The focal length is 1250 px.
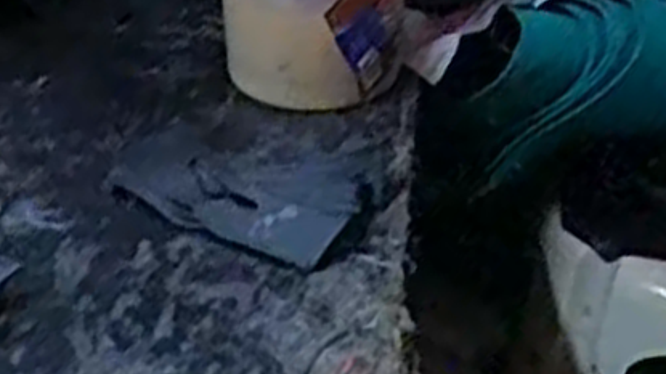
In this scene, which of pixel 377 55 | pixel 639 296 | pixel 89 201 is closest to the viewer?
pixel 89 201

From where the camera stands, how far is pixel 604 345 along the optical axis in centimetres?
97.9

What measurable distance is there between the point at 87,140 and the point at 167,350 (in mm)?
199

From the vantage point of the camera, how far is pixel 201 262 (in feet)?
2.006

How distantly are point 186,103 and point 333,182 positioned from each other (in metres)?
0.162

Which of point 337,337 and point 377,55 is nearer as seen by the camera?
point 337,337

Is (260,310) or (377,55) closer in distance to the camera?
(260,310)

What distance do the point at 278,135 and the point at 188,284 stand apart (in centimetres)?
13.6

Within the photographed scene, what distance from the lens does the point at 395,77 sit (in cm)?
75.6

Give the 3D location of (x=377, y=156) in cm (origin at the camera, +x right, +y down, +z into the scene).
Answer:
(2.4, -1.6, 65.8)

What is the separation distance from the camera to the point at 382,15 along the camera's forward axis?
71.9 cm

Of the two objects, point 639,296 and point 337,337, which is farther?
point 639,296

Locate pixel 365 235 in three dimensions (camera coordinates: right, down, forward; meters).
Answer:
(0.016, 0.024, 0.619)

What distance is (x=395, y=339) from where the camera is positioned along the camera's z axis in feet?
1.852

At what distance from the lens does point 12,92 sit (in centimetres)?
76.6

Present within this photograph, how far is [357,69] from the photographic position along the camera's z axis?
72.8 cm

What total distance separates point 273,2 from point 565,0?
0.888ft

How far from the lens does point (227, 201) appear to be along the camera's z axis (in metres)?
0.626

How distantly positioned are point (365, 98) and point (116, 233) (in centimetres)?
18.2

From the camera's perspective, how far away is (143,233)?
2.059 ft

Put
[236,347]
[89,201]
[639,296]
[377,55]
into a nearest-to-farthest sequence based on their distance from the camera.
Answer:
1. [236,347]
2. [89,201]
3. [377,55]
4. [639,296]

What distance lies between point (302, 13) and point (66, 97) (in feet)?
0.554

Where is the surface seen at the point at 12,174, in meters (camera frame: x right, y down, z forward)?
(-0.175, -0.007, 0.676)
